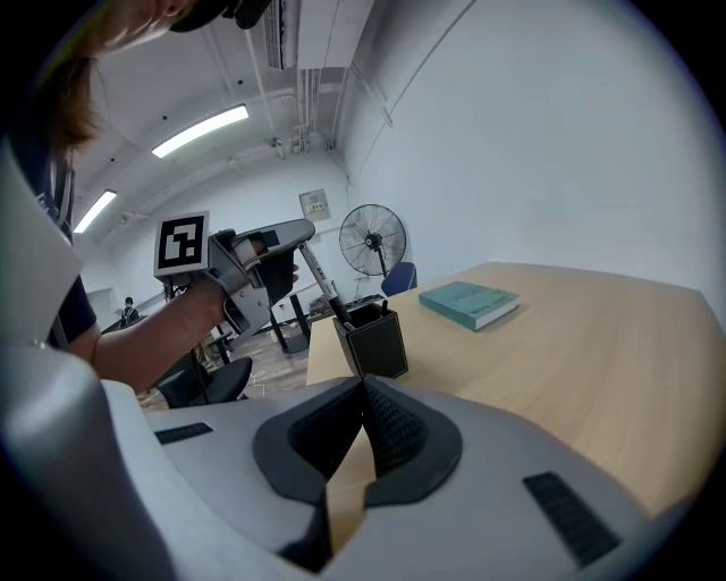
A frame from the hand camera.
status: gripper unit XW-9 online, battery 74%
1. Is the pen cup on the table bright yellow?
No, it's black.
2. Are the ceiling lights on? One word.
Yes
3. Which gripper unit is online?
XW-9
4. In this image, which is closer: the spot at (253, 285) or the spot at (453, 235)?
The spot at (253, 285) is nearer.
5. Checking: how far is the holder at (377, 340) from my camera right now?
Somewhere near 25.2 cm.
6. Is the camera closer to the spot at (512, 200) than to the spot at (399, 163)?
yes
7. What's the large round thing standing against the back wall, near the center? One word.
Fan
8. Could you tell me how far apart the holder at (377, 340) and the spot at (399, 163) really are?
163.5 cm
